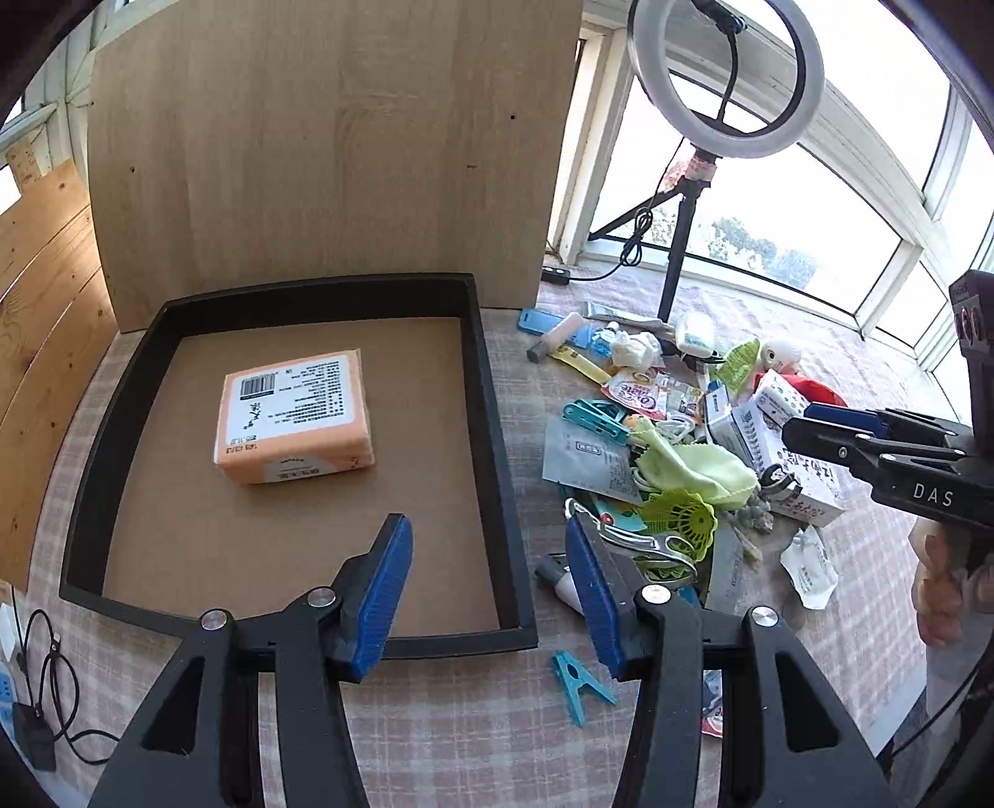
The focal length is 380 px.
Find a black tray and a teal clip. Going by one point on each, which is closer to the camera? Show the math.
Black tray: pixel (360, 296), depth: about 34.5 cm
Teal clip: pixel (602, 416), depth: about 28.5 cm
Depths: 28.5 < 34.5
Closer: teal clip
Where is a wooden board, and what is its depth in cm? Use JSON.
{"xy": [264, 141], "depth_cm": 23.7}
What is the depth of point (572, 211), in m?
0.429
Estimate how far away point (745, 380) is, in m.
0.391
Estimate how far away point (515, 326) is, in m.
0.392
